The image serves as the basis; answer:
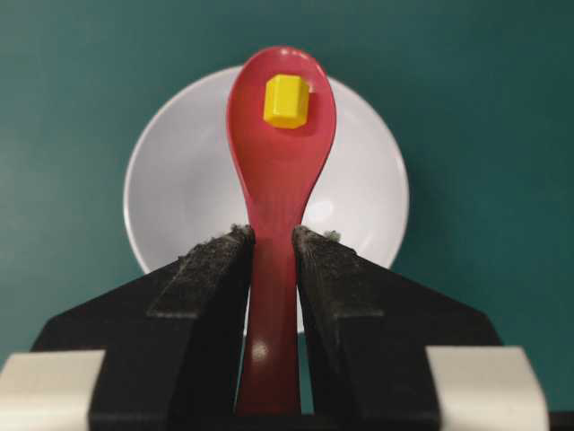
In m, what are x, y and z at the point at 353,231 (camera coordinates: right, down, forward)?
(0.042, 0.004, 0.349)

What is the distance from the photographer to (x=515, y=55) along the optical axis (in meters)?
0.403

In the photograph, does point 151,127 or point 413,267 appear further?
point 413,267

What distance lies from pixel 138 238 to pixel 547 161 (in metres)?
0.265

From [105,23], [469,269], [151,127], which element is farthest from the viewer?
[105,23]

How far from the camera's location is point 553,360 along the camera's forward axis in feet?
1.144

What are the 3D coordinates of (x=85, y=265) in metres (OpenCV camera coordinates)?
(-0.125, 0.026, 0.369)

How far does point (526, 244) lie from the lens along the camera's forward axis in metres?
0.368

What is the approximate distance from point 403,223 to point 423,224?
0.215 ft

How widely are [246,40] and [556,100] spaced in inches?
8.52

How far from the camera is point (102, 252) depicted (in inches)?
14.60

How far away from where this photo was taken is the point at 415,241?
370 millimetres

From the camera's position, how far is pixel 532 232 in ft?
1.216

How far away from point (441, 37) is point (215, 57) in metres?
0.159

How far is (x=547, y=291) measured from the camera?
0.360m

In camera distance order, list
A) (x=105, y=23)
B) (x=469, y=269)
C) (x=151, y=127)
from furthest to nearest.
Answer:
(x=105, y=23) → (x=469, y=269) → (x=151, y=127)

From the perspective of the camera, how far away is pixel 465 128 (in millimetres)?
390

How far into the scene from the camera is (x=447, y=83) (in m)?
0.399

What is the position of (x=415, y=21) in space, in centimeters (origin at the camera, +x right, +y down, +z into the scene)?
(9.3, -14.3, 41.2)

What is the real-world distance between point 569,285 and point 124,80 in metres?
0.321

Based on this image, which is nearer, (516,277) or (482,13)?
(516,277)

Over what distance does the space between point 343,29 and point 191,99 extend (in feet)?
0.465
